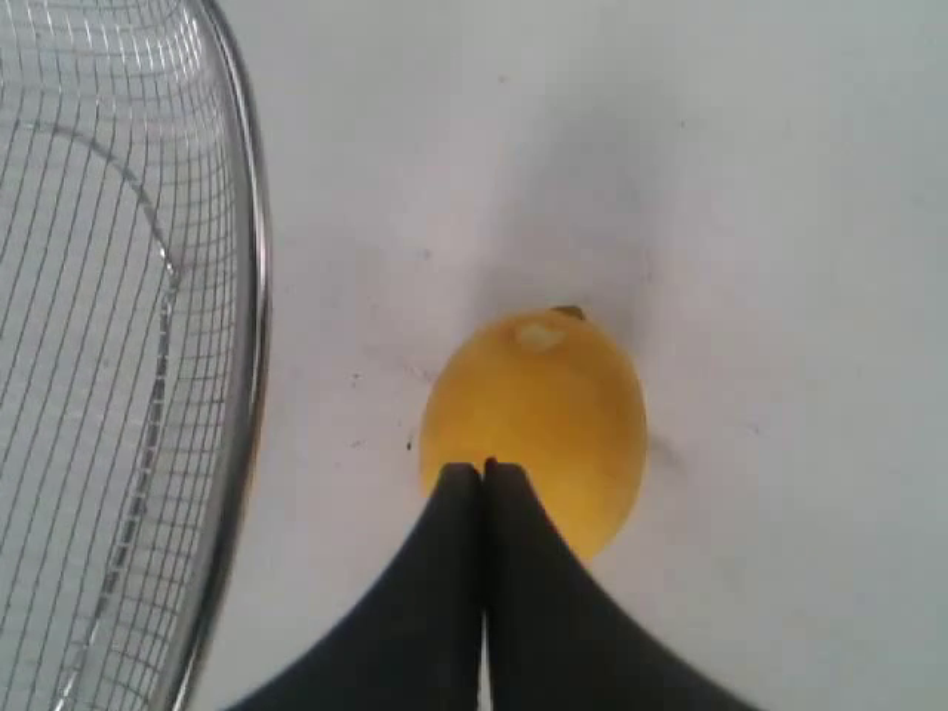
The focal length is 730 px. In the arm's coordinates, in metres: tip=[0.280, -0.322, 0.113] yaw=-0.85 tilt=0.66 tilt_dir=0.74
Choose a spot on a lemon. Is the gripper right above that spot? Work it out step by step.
Lemon: at (539, 408)
Spot straight below the gripper: (481, 531)
Error right in the picture ≈ 0.013 m
Error up in the picture ≈ 0.024 m
Picture right, in the arm's axes = (cos(yaw), sin(yaw)) = (cos(-0.85), sin(-0.85)) = (0.660, -0.751)
Picture up, in the arm's axes = (-sin(yaw), cos(yaw)) = (0.751, 0.660)
Move = error right · picture right + error up · picture up = 0.013 · (0.660, -0.751) + 0.024 · (0.751, 0.660) = (0.027, 0.006) m
New position = tip + move = (0.280, -0.322) + (0.027, 0.006) = (0.307, -0.316) m
Length of the move = √(0.027² + 0.006²) = 0.028 m
Lined up (within 0.02 m)? 0.028 ≥ 0.02, so no
